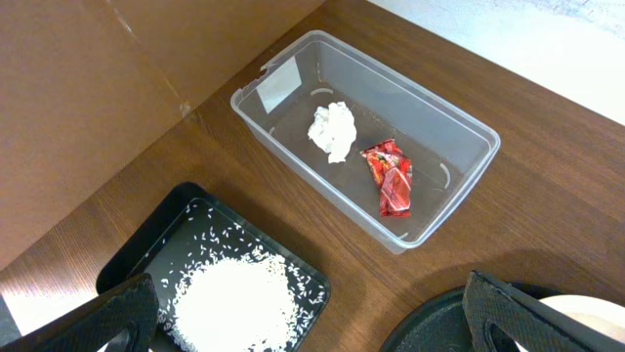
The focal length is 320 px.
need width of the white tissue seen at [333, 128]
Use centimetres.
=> ~7.0 centimeters.
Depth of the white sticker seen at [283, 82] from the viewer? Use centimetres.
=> ~50.8 centimeters.
